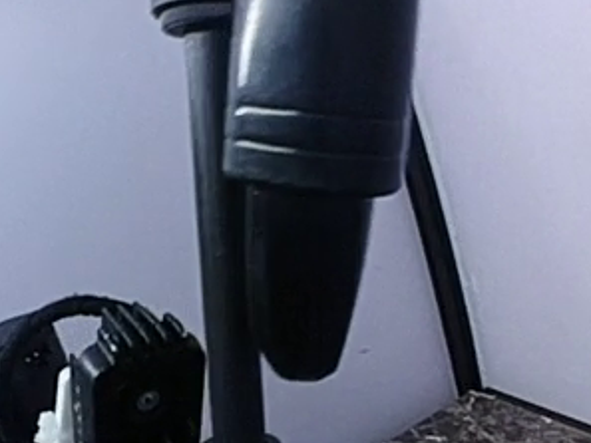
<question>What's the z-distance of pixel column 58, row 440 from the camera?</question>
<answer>7.9 in</answer>
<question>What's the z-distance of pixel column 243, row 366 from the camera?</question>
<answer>5.4 in</answer>
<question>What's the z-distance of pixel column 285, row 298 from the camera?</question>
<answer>4.7 in</answer>
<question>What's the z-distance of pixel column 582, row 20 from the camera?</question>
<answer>24.4 in</answer>
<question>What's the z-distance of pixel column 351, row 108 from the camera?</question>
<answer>4.4 in</answer>
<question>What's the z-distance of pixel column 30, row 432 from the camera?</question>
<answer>9.7 in</answer>
